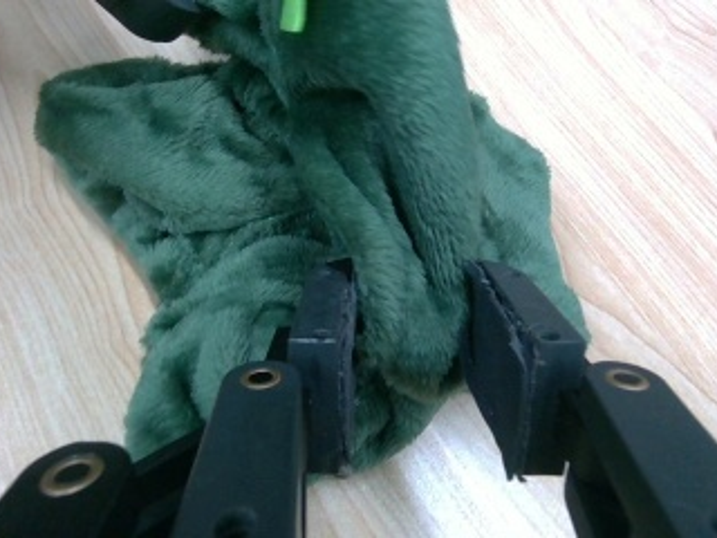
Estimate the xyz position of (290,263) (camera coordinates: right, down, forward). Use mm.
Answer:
(-18, -2, 133)

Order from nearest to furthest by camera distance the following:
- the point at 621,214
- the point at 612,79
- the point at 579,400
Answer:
the point at 579,400
the point at 621,214
the point at 612,79

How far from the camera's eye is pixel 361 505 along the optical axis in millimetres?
135

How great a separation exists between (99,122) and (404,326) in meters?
0.110

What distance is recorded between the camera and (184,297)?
13.3 cm

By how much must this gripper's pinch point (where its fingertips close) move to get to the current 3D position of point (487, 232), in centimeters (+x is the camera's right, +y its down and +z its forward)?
(1.9, -1.5, 0.4)

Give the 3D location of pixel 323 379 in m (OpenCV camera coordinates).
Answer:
(-0.005, 0.017, 0.074)

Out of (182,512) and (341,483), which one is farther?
(341,483)

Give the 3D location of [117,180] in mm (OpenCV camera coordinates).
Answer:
(-68, -25, 138)

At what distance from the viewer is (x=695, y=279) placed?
176mm

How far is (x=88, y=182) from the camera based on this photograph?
146 millimetres

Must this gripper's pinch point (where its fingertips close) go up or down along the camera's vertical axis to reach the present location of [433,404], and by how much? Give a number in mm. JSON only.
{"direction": "down", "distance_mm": 23}

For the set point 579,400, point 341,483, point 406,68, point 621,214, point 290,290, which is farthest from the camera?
point 621,214

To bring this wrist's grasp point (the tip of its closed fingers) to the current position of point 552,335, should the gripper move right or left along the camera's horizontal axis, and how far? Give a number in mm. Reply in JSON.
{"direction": "right", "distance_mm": 18}

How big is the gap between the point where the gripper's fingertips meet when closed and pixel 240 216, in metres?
0.060

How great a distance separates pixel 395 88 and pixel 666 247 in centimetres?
14.3

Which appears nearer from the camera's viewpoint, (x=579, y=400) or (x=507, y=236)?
(x=579, y=400)

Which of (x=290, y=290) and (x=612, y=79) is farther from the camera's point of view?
(x=612, y=79)

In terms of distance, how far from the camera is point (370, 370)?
98 mm

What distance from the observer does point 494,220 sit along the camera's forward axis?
11.7cm

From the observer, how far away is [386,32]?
9.2cm

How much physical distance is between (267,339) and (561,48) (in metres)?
0.201

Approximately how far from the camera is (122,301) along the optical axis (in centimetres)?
15.4

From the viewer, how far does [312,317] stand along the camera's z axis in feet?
0.261

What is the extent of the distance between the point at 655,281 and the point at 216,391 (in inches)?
6.30

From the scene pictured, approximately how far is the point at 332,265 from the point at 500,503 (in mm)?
91
